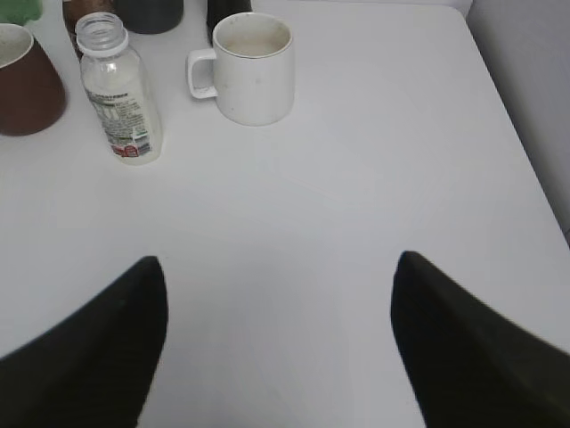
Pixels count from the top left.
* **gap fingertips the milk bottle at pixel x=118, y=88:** 305 millimeters
